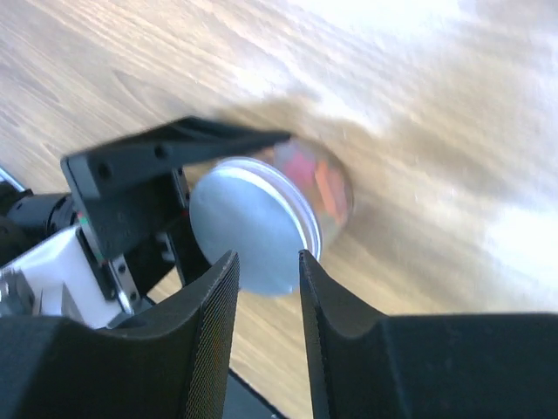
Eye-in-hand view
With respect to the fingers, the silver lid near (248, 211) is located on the left.
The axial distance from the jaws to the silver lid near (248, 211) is 3.7 cm.
